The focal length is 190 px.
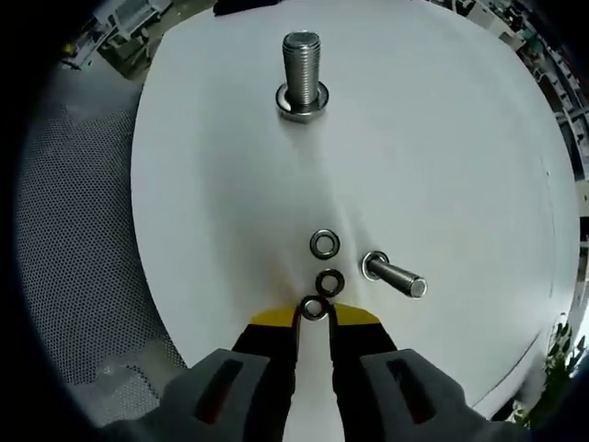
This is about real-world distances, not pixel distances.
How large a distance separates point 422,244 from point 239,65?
0.221 meters

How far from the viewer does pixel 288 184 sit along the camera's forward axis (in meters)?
0.125

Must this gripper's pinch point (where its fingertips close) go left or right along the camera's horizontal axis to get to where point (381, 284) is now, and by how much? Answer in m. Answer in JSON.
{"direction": "right", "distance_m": 0.040}

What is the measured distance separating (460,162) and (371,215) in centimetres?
10.3

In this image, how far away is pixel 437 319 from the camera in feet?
0.387

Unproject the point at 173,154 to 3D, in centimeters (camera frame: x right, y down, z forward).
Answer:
(-11.2, -5.6, 12.9)

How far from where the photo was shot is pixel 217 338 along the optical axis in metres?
0.120

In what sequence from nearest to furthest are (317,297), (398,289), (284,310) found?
(398,289) → (284,310) → (317,297)

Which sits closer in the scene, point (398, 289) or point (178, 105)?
point (398, 289)

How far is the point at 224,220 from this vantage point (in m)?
0.125

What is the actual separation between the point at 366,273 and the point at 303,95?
0.120 metres

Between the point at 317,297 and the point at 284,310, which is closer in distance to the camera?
the point at 284,310

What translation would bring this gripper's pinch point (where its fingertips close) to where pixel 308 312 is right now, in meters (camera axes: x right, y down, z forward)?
(-0.010, 0.006, -0.008)

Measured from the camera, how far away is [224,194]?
126 mm

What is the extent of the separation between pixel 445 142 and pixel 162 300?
0.278 m

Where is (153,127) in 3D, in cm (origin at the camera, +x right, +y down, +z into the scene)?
(-15.2, -9.3, 13.2)

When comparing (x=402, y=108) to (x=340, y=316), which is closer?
(x=340, y=316)

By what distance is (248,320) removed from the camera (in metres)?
0.121

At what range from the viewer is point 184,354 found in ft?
0.391

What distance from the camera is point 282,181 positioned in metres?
0.125

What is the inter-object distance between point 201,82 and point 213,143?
8.2 cm

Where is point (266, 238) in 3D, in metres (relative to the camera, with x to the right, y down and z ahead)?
(-0.026, 0.011, 0.123)

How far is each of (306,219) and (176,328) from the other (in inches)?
5.74

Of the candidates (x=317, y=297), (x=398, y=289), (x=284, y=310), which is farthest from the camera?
(x=317, y=297)

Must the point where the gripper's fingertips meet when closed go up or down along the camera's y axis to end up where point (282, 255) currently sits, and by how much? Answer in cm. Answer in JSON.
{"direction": "up", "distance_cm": 3.3}

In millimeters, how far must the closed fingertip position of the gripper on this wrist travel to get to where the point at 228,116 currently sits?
156

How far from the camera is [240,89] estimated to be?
131mm
